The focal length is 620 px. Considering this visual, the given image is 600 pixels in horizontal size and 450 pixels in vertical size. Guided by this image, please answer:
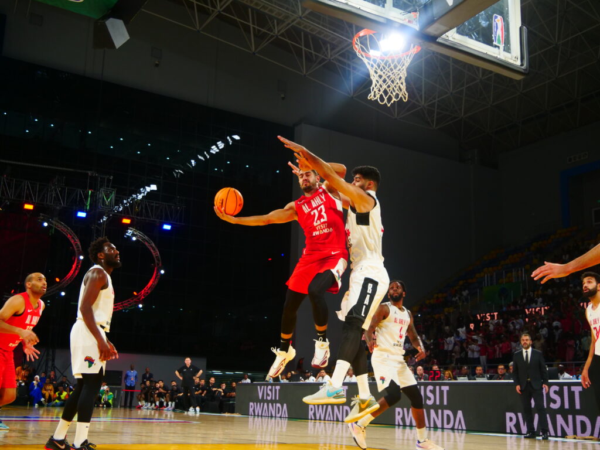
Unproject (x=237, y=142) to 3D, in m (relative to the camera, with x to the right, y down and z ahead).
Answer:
(-2.70, -3.59, 26.95)

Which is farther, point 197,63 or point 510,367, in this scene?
point 197,63

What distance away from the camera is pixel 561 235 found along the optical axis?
2648 cm

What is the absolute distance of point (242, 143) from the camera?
27031mm

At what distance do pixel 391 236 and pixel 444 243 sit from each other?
10.4 feet

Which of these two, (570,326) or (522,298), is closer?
(570,326)

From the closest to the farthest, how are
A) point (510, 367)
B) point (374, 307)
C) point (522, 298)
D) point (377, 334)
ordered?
point (374, 307)
point (377, 334)
point (510, 367)
point (522, 298)

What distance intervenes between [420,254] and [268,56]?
1131 centimetres

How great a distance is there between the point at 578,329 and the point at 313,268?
15379 millimetres

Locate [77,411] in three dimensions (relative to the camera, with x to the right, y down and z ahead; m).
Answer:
(-2.00, 1.68, 5.61)

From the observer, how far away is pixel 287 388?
1533 cm

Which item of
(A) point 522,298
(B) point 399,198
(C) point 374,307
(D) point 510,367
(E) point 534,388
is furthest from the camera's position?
(B) point 399,198

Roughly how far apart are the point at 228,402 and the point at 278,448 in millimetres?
13478

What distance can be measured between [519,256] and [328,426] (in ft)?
58.8

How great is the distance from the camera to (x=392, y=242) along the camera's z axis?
28.0 metres

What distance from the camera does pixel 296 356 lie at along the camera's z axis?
25.7 metres

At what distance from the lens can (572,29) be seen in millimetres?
23281

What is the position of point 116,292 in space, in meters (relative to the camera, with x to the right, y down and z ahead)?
(-6.94, 2.57, 23.59)

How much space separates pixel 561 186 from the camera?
1116 inches

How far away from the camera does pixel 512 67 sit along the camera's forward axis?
9297 mm

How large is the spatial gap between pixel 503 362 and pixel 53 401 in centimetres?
1438

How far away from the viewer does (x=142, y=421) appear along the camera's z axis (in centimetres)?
1212

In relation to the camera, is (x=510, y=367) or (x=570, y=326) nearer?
(x=510, y=367)
